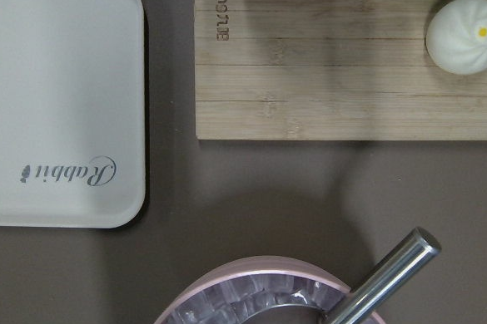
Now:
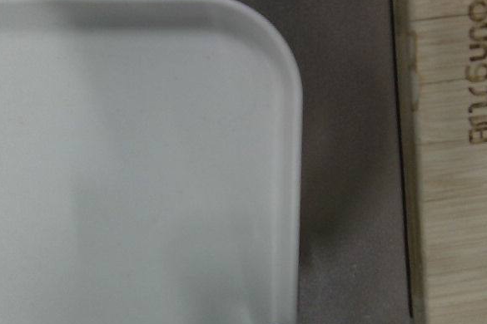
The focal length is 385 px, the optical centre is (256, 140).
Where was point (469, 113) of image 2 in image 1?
[217, 26]
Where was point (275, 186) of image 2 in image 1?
[134, 53]
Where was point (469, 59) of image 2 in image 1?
[217, 2]
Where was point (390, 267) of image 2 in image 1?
[188, 104]
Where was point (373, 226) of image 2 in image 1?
[181, 82]
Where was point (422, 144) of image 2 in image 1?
[195, 37]
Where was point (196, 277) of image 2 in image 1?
[93, 91]
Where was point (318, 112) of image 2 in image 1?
[159, 23]
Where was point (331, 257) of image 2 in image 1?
[160, 95]
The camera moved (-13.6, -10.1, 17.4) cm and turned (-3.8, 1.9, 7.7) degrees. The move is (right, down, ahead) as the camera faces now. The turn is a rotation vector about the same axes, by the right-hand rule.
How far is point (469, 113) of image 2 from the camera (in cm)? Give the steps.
Match in image 1: (217, 26)
Lens distortion: small
Without the rotation = (217, 26) rotated by (3.8, -1.9, -7.7) degrees = (186, 4)
Shift in x = 186 - 469 = -283 px
Pixels from centre = 186 - 256 = -70 px
Depth = (focal length * move right - pixels from centre * move ahead) / shift = (385 * (-13.6) - (-70) * 17.4) / (-283) = (-5236 - (-1218)) / (-283) = -4018 / (-283) = 14.2 cm
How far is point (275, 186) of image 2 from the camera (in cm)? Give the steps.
Match in image 1: (134, 53)
Lens distortion: small
Without the rotation = (134, 53) rotated by (3.8, -1.9, -7.7) degrees = (105, 43)
Shift in x = 105 - 275 = -170 px
Pixels from centre = 105 - 256 = -151 px
Depth = (focal length * move right - pixels from centre * move ahead) / shift = (385 * (-13.6) - (-151) * 17.4) / (-170) = (-5236 - (-2627.4)) / (-170) = -2608.6 / (-170) = 15.3 cm
